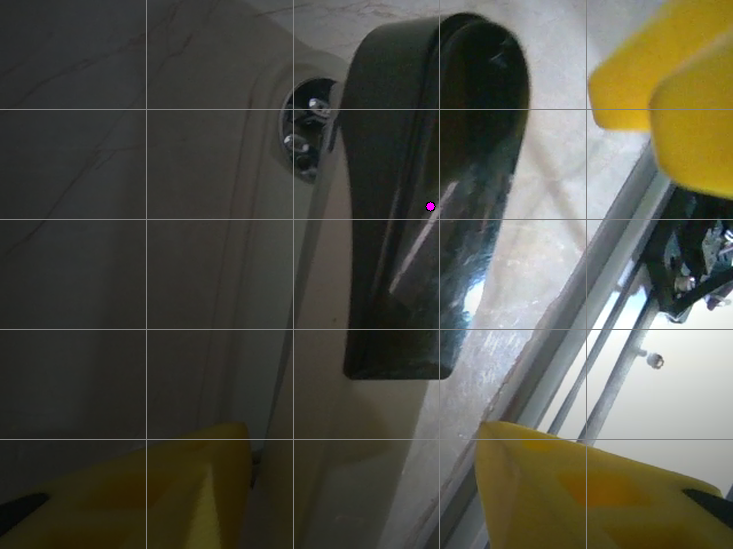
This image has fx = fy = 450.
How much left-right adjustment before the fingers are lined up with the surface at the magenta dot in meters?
0.010 m to the right
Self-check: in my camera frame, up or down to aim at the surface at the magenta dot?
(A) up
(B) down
(A)
